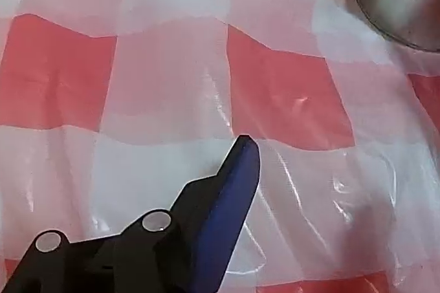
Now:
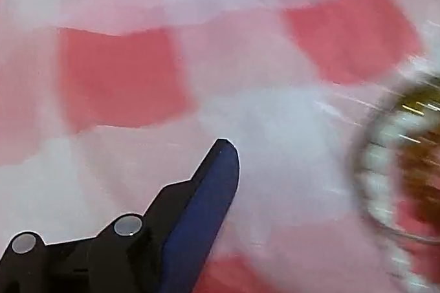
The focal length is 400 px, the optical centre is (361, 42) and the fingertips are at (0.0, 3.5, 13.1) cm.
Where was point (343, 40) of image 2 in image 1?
out of view
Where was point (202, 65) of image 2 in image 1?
[353, 106]
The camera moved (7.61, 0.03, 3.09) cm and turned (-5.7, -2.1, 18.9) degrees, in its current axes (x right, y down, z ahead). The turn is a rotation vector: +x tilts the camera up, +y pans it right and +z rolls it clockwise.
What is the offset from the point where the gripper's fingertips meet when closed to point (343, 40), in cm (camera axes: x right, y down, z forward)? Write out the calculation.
In image 1: out of view, so can't triangulate
Estimated depth: about 18.7 cm
Right of the camera = (x - centre x) * depth / focal length = (343 - 361) * 18.7 / 400 = -0.8 cm
Down from the camera = (y - centre y) * depth / focal length = (40 - 42) * 18.7 / 400 = -0.1 cm
Offset = (right, down, depth) - fingertips = (-0.8, -0.1, 18.7) - (0.0, 3.5, 13.1) = (-0.8, -3.6, 5.6) cm
Would closing now pinch that exact spot? no
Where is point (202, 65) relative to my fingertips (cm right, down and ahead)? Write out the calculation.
In image 1: (353, 106)
Lens distortion: noticeable, but triangulation still works here
Corrected for the turn = (353, 106) rotated by (5.7, 2.1, -18.9) degrees = (382, 63)
Shift in x = 382 - 202 = 180 px
Pixels from centre = 382 - 361 = 21 px
Depth = (focal length * move right - pixels from centre * move ahead) / shift = (400 * 7.61 - 21 * 3.09) / 180 = (3044 - 64.89) / 180 = 2979.11 / 180 = 16.6 cm
Right of the camera: about -7.0 cm
Down from the camera: about 1.0 cm
Offset = (right, down, depth) - fingertips = (-7.0, 1.0, 16.6) - (0.0, 3.5, 13.1) = (-7.0, -2.5, 3.5) cm
Would closing now pinch that exact spot? no
